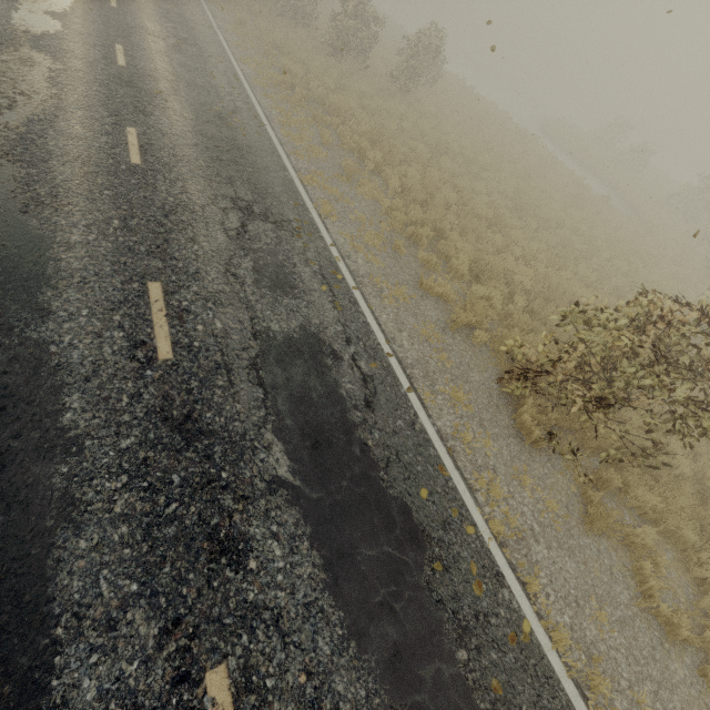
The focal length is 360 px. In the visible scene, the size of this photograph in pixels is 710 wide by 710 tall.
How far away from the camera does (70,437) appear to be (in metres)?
3.90

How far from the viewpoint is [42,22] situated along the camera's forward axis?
963 cm

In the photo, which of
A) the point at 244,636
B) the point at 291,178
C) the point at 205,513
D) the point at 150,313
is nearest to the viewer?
the point at 244,636

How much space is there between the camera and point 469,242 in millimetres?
10758

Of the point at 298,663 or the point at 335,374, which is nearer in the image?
the point at 298,663

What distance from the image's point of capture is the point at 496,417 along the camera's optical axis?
6.74 meters

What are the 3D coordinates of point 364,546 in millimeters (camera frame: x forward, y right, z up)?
(4277, 114, -2306)

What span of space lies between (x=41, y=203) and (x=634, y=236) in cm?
2178

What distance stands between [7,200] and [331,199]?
21.6 ft

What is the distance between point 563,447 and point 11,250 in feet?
31.8

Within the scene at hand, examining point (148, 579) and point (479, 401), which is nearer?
point (148, 579)

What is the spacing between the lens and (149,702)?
2932 millimetres

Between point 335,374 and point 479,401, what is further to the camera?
point 479,401

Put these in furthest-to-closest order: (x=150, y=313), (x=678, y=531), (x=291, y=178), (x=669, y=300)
(x=291, y=178) → (x=678, y=531) → (x=669, y=300) → (x=150, y=313)

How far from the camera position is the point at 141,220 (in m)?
6.29

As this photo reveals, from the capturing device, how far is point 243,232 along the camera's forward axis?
7109 mm

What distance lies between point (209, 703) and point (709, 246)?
101ft

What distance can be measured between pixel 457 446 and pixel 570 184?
19.6 metres

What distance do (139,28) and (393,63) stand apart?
49.7 ft

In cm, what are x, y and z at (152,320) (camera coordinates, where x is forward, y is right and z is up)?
(514, -293, 51)

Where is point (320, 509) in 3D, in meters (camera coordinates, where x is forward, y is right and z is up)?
(4.34, -0.43, -1.89)

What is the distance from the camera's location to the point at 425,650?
3850 mm

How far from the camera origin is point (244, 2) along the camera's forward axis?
18.5m
